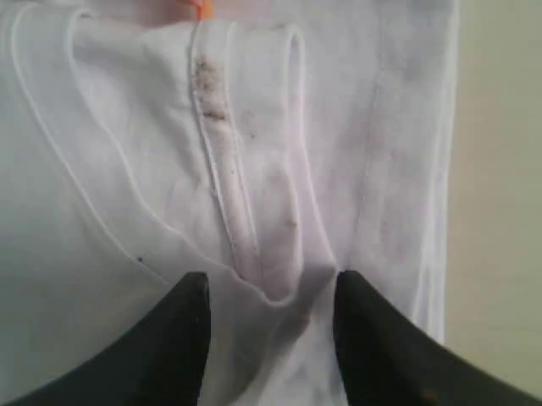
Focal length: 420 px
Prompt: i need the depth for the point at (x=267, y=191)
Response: 5.0 in.

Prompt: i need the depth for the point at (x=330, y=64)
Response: 5.2 in.

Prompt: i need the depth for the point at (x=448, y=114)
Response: 5.2 in.

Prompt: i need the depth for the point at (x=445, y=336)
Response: 5.5 in.

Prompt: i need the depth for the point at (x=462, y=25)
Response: 5.2 in.

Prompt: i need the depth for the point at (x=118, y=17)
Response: 5.4 in.

